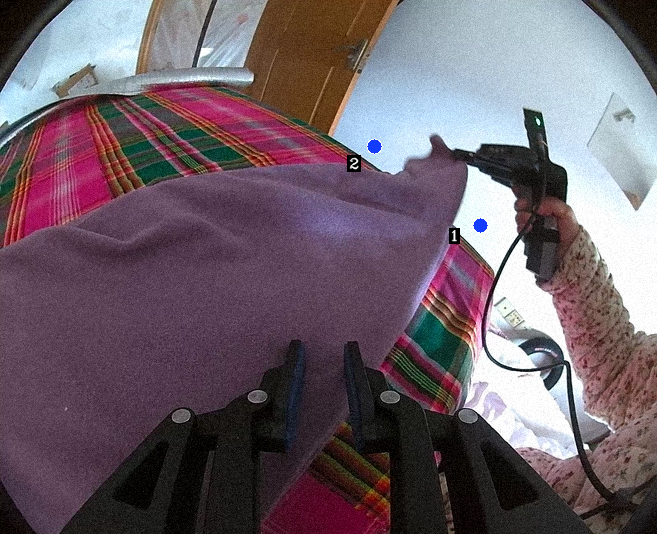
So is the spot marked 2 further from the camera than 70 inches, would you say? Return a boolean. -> false
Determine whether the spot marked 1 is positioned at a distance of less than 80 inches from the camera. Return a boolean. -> true
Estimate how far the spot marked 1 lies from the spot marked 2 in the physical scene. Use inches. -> approx. 28.1 inches
